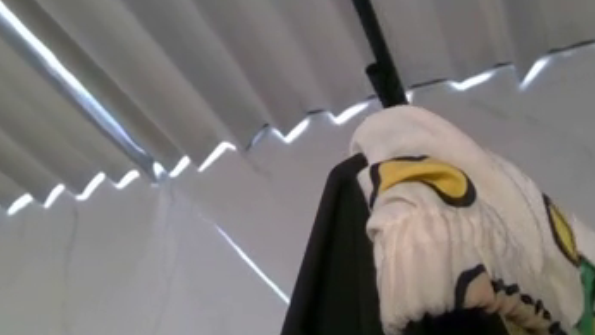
Next: the point at 76,325 or the point at 585,136, which is closer to the camera? The point at 585,136.
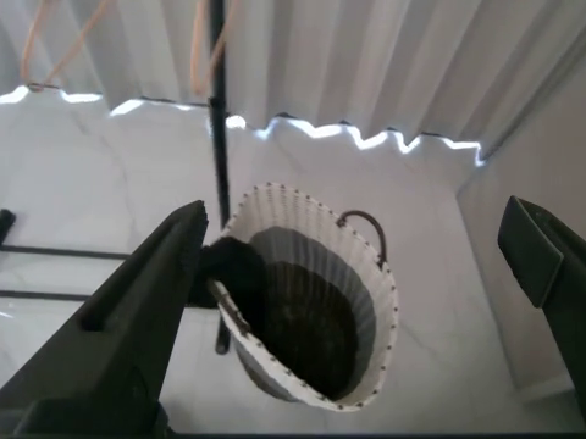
Next: the point at 540,20 or the point at 53,95, which is closer to the camera? The point at 540,20.
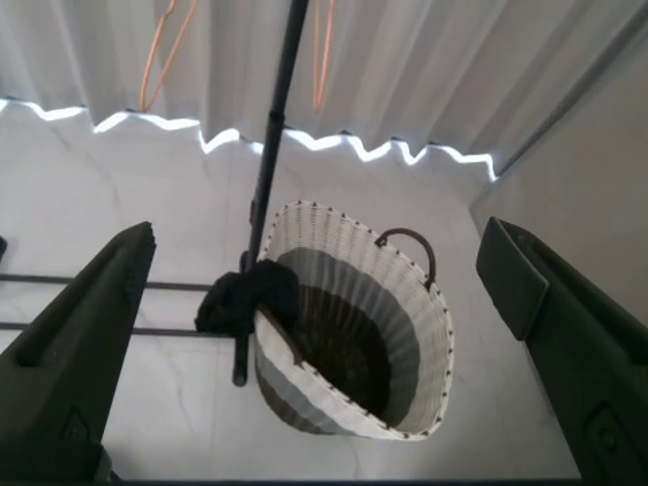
Next: the point at 436,423 or the point at 330,304, which is closer to the camera? The point at 436,423.
